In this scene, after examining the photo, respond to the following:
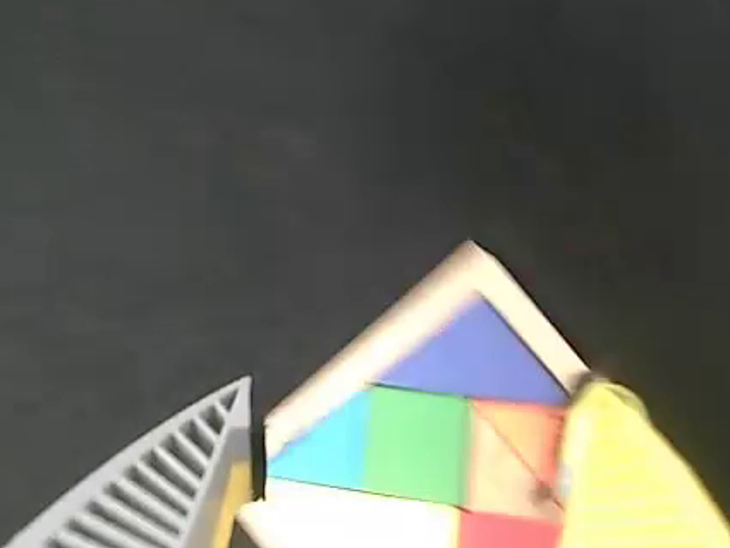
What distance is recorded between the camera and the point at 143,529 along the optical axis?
92mm

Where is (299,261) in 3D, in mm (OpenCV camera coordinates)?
(-22, -4, 262)

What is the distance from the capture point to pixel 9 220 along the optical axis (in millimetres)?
269

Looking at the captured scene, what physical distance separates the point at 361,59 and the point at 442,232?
6.3cm

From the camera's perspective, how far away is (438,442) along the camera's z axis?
0.26 m

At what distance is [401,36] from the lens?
258mm

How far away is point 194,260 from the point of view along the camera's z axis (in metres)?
0.26

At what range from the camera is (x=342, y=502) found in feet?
0.84

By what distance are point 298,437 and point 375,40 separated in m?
0.13

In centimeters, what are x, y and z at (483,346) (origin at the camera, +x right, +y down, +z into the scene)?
(3.8, 2.3, 25.5)

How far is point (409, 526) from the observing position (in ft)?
0.84

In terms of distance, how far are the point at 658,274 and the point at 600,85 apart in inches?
2.45

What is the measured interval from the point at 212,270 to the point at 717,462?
0.17 m

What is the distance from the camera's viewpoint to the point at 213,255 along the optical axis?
264 millimetres

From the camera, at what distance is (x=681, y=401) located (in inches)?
10.00

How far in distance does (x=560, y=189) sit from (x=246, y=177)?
4.04 inches

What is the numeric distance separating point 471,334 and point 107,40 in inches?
6.29

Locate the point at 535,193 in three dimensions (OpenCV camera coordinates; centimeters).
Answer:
(5.4, -2.6, 25.6)
